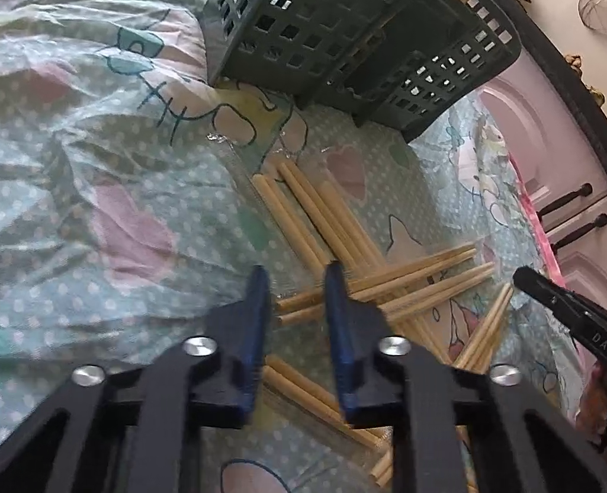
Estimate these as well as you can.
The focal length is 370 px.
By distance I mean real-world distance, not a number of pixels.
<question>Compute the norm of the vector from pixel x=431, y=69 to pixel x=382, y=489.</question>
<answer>~226 mm</answer>
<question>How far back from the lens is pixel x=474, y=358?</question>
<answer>~188 mm</answer>
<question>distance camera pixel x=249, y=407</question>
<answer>~71 mm</answer>
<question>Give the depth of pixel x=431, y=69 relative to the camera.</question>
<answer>~196 mm</answer>
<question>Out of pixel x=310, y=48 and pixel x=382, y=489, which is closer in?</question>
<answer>pixel x=382, y=489</answer>
